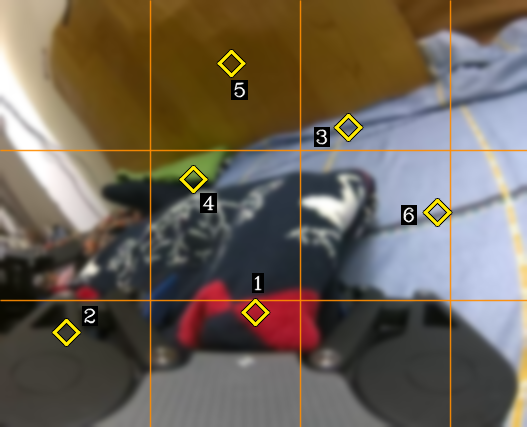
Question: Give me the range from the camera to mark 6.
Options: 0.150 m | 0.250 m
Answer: 0.150 m

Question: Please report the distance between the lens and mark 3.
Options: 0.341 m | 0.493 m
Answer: 0.341 m

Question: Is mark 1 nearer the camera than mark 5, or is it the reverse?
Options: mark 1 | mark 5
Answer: mark 1

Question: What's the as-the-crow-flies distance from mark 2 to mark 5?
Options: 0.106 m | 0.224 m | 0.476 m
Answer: 0.476 m

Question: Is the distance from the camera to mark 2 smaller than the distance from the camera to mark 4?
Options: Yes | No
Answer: Yes

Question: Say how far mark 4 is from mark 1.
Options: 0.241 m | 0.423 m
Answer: 0.423 m

